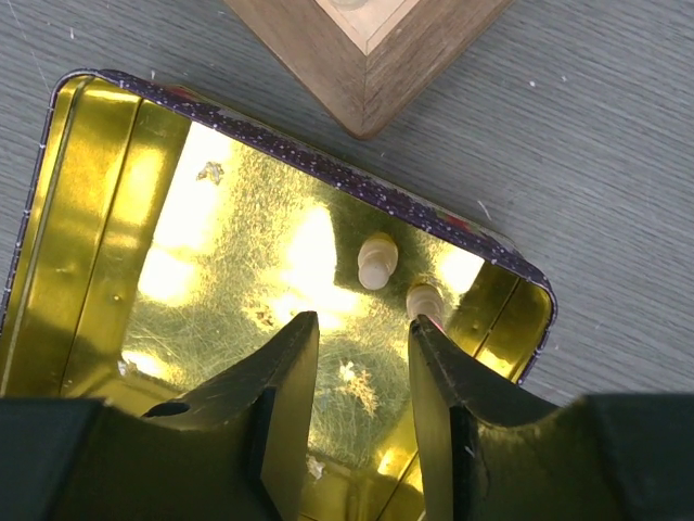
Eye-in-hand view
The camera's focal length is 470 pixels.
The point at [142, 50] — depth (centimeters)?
18.9 cm
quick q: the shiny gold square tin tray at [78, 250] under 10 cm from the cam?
Nope
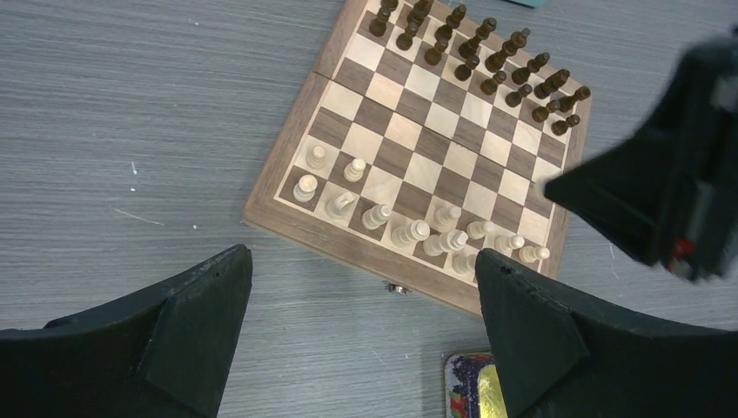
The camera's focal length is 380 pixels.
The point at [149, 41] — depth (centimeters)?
32.4 cm
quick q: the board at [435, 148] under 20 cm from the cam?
Nope
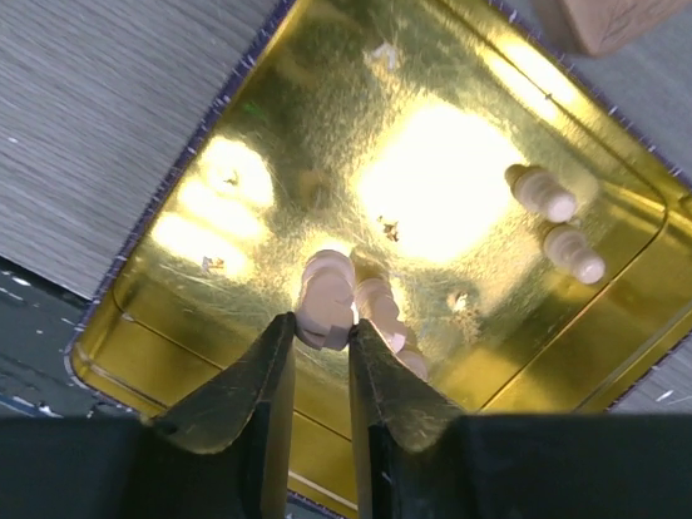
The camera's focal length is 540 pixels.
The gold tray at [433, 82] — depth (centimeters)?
19.7 cm
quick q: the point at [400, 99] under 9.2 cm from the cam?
Nope
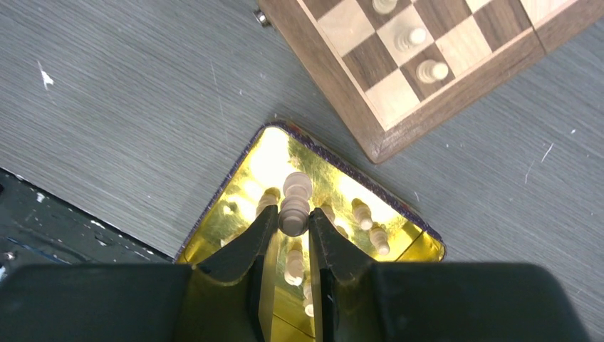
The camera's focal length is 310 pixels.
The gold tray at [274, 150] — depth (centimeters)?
26.6 cm
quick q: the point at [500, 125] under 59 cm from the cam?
Yep
